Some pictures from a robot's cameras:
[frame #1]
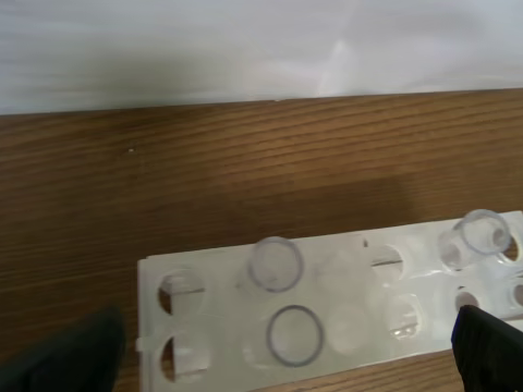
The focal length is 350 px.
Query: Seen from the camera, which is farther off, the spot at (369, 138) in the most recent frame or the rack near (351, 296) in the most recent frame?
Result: The spot at (369, 138) in the most recent frame
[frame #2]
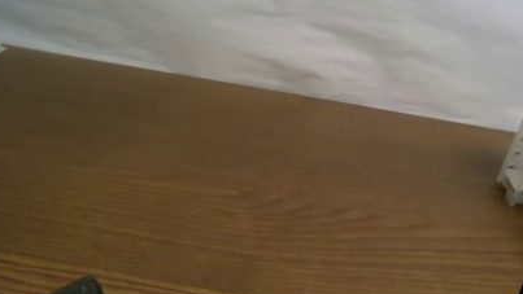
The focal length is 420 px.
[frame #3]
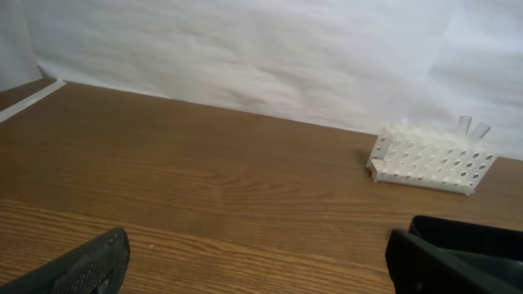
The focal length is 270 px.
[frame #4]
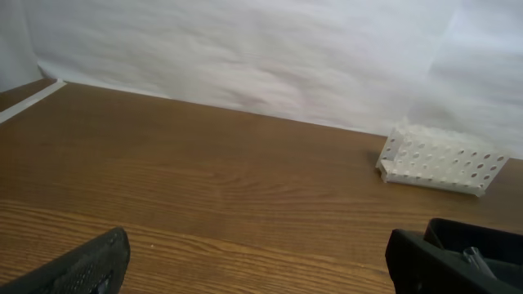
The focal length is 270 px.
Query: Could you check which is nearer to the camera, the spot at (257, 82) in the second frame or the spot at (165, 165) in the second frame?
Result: The spot at (165, 165) in the second frame
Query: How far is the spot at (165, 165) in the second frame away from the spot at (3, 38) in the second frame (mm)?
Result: 436 mm
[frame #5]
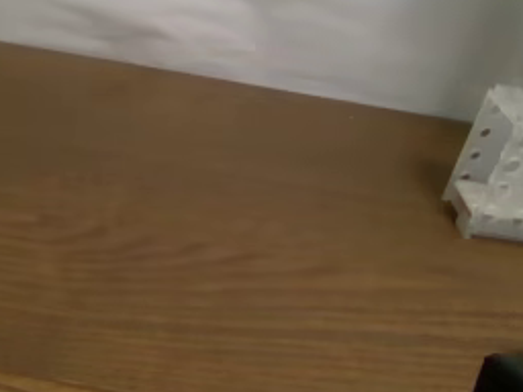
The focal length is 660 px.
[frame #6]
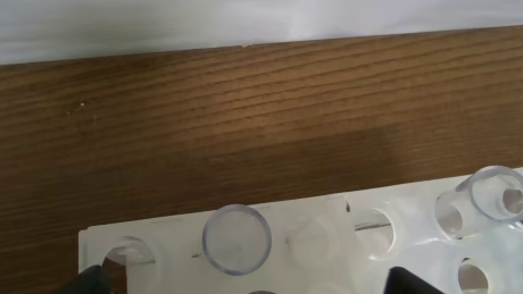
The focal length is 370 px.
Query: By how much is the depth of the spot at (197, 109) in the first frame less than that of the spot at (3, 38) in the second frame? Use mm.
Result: 419 mm
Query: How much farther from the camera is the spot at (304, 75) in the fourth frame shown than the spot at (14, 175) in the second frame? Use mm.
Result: 169 mm
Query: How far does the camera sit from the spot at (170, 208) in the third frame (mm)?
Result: 340 mm
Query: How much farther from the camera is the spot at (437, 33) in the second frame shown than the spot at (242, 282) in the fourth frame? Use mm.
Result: 286 mm
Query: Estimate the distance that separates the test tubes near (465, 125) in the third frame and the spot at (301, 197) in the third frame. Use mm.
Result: 473 mm
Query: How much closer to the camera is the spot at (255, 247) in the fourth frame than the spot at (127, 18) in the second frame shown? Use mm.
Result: 334 mm
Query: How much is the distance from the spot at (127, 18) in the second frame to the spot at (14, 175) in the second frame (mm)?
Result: 313 mm
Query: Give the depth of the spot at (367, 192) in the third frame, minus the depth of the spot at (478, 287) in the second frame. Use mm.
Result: 101 mm
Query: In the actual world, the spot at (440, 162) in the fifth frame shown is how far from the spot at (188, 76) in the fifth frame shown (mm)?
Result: 234 mm
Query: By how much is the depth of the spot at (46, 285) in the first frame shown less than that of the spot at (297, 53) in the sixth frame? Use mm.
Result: 59 mm
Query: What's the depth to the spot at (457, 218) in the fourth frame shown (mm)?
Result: 406 mm
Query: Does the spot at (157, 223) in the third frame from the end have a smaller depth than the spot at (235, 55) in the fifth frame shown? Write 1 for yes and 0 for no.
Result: 1
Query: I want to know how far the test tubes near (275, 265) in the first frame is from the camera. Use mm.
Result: 144 mm
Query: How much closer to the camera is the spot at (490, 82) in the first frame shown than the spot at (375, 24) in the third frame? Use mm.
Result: 212 mm
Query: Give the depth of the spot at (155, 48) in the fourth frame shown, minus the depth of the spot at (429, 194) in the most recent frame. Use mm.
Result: 446 mm
